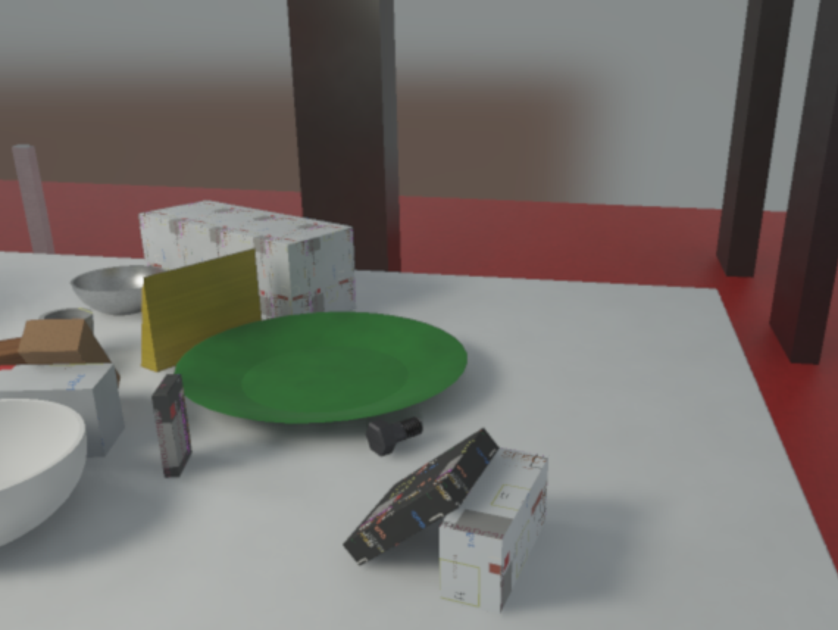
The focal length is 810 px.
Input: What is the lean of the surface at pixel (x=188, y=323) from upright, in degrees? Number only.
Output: 0
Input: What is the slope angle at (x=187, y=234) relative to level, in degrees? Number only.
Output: 90
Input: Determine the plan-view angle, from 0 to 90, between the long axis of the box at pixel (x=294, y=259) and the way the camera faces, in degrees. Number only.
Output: 52
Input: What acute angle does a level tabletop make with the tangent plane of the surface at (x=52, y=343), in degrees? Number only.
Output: 39
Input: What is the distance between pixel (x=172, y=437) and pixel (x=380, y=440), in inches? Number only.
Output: 5.9
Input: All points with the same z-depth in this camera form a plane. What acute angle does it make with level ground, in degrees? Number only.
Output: 71
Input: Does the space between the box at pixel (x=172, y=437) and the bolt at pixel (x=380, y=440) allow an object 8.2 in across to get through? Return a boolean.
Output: false
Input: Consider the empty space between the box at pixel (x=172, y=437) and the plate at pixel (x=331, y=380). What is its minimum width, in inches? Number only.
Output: 1.2
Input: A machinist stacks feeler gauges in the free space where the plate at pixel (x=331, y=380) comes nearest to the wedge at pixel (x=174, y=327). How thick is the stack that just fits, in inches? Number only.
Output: 0.4
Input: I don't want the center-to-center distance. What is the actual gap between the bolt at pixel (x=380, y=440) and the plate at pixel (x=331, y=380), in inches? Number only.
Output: 0.3
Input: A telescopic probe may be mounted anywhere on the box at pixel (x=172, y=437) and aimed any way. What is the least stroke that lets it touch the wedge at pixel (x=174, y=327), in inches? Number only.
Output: 6.8
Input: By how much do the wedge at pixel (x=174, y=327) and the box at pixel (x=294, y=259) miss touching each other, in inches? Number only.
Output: 0.8
